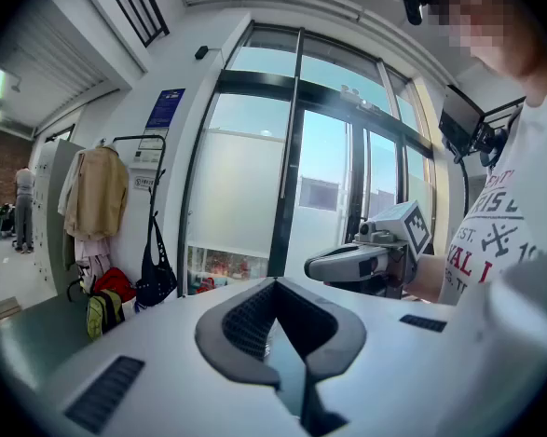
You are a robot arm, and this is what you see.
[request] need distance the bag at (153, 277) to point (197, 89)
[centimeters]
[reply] Around 168.6 cm.
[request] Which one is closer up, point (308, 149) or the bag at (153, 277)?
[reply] The bag at (153, 277) is closer.
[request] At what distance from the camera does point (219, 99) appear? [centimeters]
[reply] About 134.8 cm.
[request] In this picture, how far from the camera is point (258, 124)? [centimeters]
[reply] About 140.1 cm.
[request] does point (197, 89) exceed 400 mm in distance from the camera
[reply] yes
